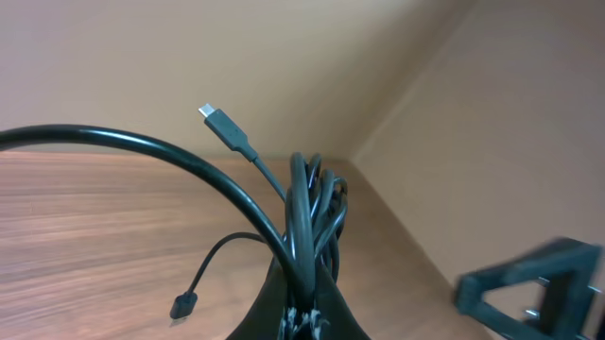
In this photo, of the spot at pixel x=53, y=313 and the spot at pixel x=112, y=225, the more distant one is the spot at pixel x=112, y=225.
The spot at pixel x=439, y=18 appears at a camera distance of 76.1 centimetres.
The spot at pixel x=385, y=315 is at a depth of 61.5 centimetres.
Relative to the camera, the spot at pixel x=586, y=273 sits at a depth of 15.4 centimetres.
